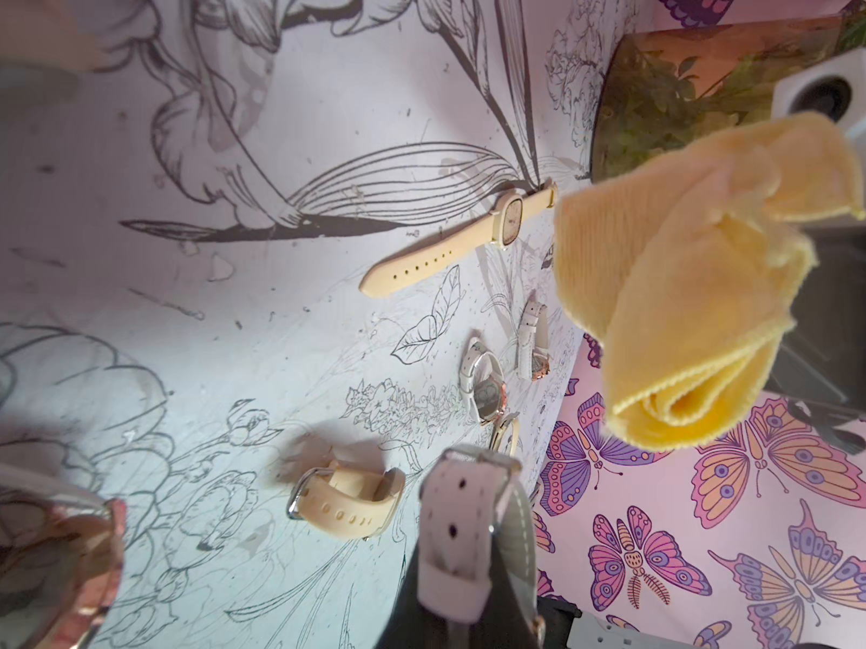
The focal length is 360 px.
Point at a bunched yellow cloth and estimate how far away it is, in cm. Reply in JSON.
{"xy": [687, 291], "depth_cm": 11.1}
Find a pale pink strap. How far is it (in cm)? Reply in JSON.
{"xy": [471, 534], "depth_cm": 6.7}
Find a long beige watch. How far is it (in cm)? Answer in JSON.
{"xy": [463, 247], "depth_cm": 20.8}
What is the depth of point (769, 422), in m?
0.607
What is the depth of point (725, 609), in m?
0.632
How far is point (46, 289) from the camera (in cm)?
7.6
